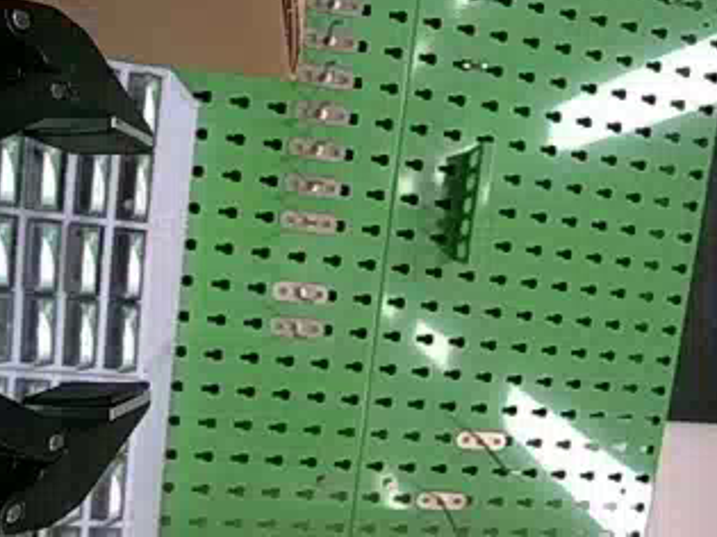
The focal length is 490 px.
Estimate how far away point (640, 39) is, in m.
0.753
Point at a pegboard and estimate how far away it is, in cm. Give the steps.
Pixel: (317, 401)
Edges: (187, 249), (687, 275)
Apparent size = sqrt((687 - 187)^2 + (275 - 249)^2) = 501 px
True size ≈ 78.3 cm
Distance = focal length * true size / apparent size = 490 * 78.3 / 501 = 76.6 cm
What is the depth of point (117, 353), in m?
0.545
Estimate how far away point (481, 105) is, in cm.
74.0
